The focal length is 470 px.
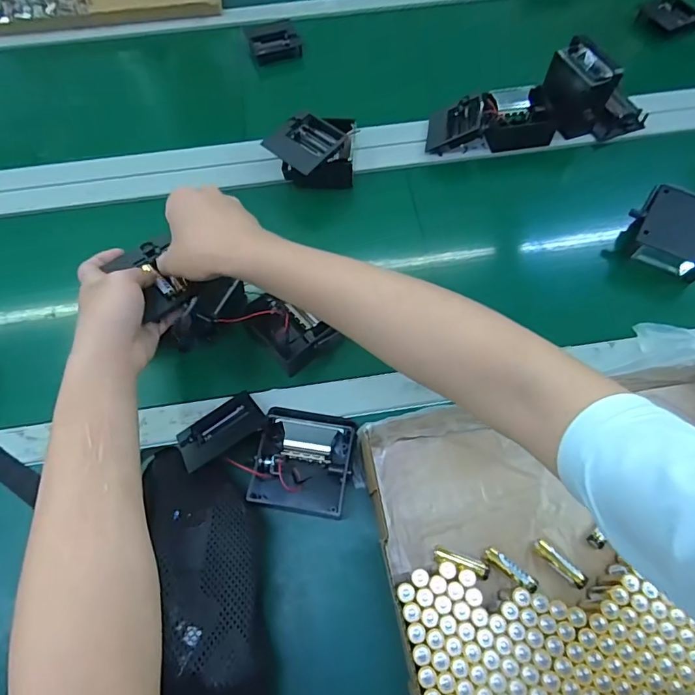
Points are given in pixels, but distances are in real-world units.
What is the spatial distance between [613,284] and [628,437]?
1.497 feet

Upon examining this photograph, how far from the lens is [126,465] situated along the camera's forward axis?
1.171 feet

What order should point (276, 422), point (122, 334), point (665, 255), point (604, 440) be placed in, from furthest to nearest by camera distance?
point (665, 255)
point (276, 422)
point (122, 334)
point (604, 440)

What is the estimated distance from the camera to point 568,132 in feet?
2.147

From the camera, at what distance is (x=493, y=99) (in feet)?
2.149

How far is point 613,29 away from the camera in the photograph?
2.668ft

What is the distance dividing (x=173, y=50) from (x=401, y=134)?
0.700 meters

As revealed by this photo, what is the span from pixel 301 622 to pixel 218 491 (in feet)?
0.444

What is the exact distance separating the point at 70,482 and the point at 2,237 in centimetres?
73.3

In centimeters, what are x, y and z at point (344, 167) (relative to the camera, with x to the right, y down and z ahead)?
(-0.4, -23.4, 61.6)

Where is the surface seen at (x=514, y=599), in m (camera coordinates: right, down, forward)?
(0.133, 0.200, 0.375)

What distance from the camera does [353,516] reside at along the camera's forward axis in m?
0.449

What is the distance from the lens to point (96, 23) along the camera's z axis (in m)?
0.845

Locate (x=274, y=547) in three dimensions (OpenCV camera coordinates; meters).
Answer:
(-0.067, 0.184, 0.434)

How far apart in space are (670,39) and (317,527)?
963mm

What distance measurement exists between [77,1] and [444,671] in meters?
1.159

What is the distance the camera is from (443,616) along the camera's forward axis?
1.212ft

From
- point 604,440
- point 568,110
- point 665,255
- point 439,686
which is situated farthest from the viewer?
point 568,110

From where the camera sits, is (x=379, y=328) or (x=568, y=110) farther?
(x=568, y=110)

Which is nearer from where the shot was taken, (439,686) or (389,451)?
(439,686)

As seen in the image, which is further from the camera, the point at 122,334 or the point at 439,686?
the point at 122,334

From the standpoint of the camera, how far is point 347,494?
45.6 centimetres

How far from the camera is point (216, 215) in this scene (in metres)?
0.404
